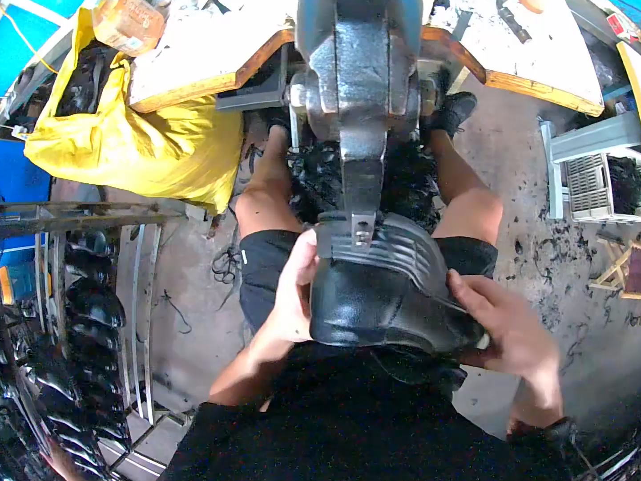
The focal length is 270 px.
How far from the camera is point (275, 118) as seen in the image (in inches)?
30.58

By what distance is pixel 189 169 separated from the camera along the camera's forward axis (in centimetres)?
64.9

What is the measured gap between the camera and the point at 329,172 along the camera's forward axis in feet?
2.35

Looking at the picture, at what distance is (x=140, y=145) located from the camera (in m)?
0.43

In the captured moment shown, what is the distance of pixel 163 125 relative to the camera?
47.2cm

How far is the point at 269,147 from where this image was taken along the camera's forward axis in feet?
2.52

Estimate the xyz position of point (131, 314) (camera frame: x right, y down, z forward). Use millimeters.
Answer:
(-859, 327, 980)

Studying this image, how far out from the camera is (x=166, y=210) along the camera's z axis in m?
1.06

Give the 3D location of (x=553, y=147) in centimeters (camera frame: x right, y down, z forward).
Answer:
(111.2, -45.8, 89.2)

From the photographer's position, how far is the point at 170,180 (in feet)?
1.99

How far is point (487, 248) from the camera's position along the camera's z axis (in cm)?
49.5
